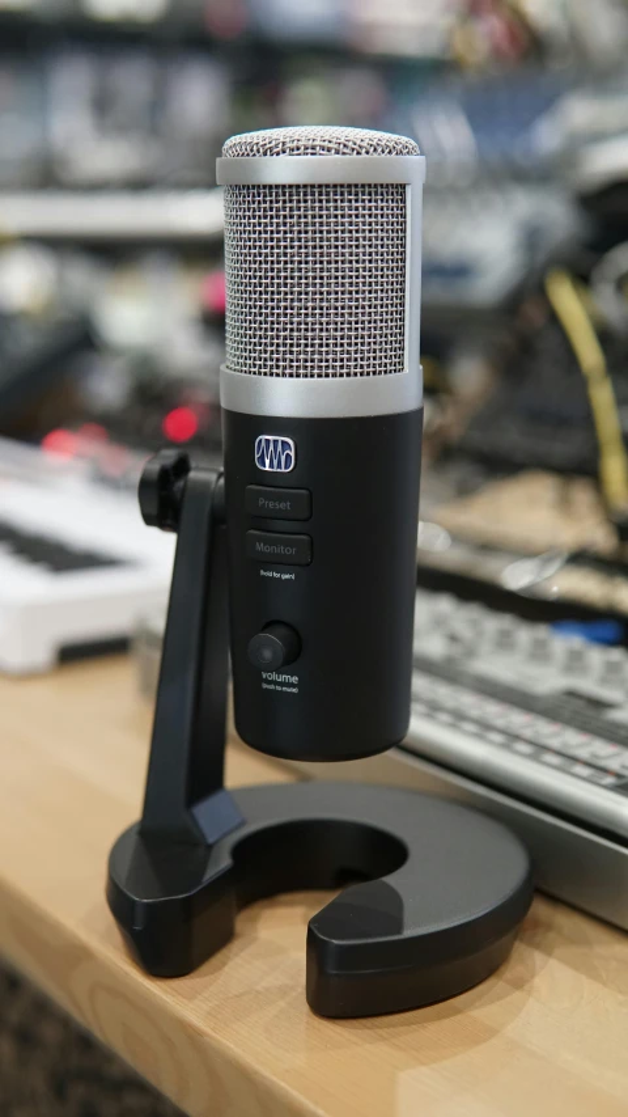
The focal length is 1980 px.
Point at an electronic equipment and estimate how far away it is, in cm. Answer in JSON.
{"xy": [310, 605], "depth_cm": 51.7}
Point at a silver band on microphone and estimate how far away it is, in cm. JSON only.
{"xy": [321, 170], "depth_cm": 48.5}
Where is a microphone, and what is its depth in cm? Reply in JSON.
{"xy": [322, 436], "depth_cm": 50.4}
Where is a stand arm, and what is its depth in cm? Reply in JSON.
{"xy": [191, 660], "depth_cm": 56.5}
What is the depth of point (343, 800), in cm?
59.4
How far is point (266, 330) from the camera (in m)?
0.502
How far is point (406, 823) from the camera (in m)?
0.577
